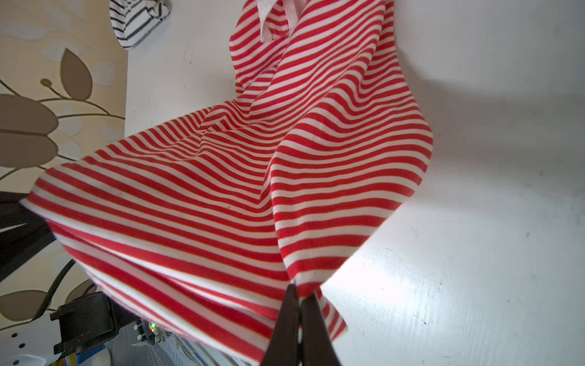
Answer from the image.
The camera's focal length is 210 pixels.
how far is the spot at pixel (418,271) from the spot at pixel (106,257) in real life
Answer:
231 millimetres
Compare the depth of the spot at pixel (418,271) and the spot at pixel (135,105); which is closer to the camera?
Answer:
The spot at pixel (418,271)
From the camera, how far is the spot at pixel (504,246)?
Answer:
154 millimetres
Which is farther away in this picture, the spot at pixel (72,57) or the spot at pixel (106,257)?
Answer:
The spot at pixel (72,57)
Could you estimate how far the spot at pixel (107,49) is from the camera?
Answer:
568 millimetres
Camera-to-spot at pixel (492,285) range?
Answer:
158 millimetres
dist the spot at pixel (504,246) to the spot at pixel (135,105)?
Answer:
720 millimetres
